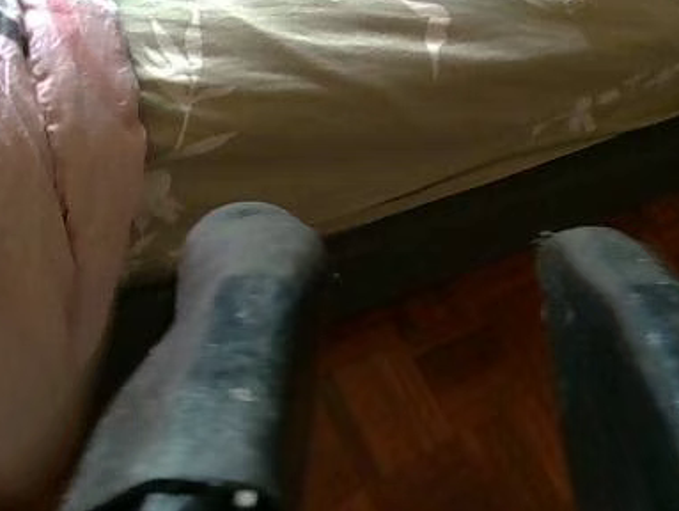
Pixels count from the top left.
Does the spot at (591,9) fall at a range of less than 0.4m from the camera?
no
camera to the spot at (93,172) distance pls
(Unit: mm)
It's roughly 416mm from the lens.
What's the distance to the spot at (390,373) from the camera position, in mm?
Approximately 893mm.
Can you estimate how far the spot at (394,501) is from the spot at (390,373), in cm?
I'd say 14.8cm.
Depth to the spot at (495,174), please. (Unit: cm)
Its depth is about 72.4cm.
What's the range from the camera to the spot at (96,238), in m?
It's 0.450m away.
